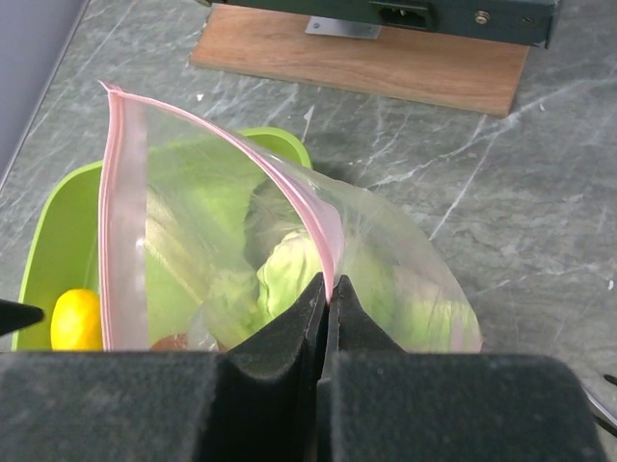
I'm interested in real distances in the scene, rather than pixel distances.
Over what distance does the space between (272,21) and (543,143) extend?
38.3cm

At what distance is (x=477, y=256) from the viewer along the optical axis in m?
0.388

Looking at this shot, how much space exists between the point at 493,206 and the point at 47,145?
67.3cm

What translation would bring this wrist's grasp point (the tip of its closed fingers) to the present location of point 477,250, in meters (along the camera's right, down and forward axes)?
(0.155, 0.001, 0.241)

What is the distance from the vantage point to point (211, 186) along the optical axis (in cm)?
18.4

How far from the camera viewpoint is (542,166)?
387 mm

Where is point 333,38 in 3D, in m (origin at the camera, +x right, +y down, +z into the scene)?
(0.031, -0.239, 0.517)

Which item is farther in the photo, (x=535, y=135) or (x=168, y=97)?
(x=168, y=97)

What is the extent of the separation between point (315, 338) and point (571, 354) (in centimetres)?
34.1

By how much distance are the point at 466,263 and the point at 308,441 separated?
1.175 feet

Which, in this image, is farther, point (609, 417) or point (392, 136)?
point (392, 136)

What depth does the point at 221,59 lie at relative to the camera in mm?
586

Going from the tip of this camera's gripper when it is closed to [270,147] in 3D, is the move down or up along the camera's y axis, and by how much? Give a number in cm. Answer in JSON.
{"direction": "up", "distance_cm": 10.4}

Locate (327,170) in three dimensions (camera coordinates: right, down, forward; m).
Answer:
(0.022, -0.069, 0.480)

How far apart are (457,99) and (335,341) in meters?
0.412

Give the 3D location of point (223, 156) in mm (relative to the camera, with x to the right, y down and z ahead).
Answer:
(-35, -31, 180)

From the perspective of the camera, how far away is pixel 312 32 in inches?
20.85

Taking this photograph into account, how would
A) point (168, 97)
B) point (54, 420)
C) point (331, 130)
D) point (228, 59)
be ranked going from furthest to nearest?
1. point (168, 97)
2. point (228, 59)
3. point (331, 130)
4. point (54, 420)

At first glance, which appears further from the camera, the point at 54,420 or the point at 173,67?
the point at 173,67

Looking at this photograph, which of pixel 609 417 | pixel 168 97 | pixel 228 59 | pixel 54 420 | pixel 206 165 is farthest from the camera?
pixel 168 97

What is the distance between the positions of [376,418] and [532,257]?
39.5 cm

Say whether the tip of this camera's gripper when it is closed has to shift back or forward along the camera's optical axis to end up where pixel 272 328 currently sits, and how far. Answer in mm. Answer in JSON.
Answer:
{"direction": "back", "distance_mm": 56}

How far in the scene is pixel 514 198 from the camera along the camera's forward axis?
15.33 inches

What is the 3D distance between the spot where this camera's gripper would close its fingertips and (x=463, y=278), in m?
0.278

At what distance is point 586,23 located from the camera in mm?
408

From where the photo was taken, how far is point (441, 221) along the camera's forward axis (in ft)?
1.351

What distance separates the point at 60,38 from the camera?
811 millimetres
